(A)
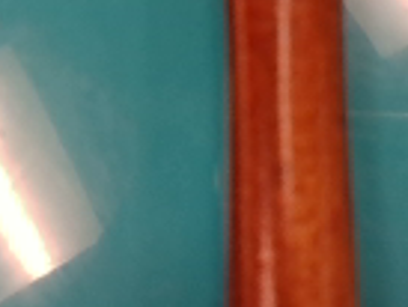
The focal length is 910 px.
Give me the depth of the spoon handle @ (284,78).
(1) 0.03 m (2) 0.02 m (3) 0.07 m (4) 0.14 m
(3)
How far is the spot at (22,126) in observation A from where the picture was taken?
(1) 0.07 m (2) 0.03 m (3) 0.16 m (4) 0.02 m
(1)
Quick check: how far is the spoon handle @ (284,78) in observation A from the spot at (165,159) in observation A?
0.01 m
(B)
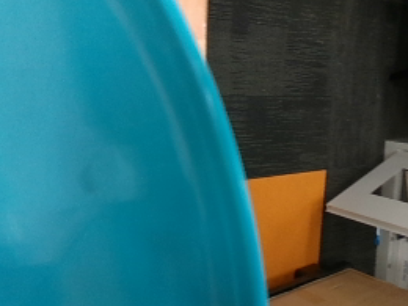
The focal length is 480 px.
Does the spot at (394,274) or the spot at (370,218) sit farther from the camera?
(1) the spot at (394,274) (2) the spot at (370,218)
(1)
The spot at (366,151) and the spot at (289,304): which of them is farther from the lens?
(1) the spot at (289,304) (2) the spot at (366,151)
(2)
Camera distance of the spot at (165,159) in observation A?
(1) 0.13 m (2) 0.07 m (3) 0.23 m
(2)
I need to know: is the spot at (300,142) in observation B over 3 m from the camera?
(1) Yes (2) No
(2)
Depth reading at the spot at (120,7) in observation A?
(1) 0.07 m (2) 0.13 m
(1)
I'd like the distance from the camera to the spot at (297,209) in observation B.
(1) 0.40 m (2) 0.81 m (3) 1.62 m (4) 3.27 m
(3)
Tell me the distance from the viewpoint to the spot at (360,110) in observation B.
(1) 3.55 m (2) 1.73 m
(2)
